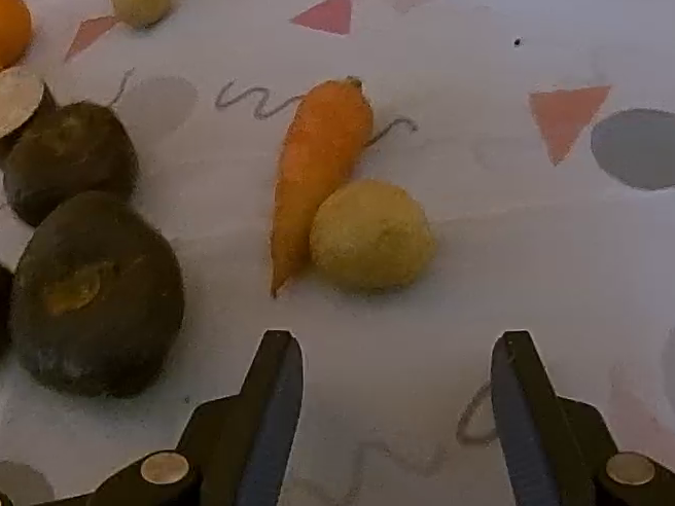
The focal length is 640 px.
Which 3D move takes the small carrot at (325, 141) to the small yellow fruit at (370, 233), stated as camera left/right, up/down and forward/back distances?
Right: 1.3cm / down: 2.1cm / back: 2.7cm.
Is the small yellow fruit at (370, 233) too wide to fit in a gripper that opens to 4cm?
No.
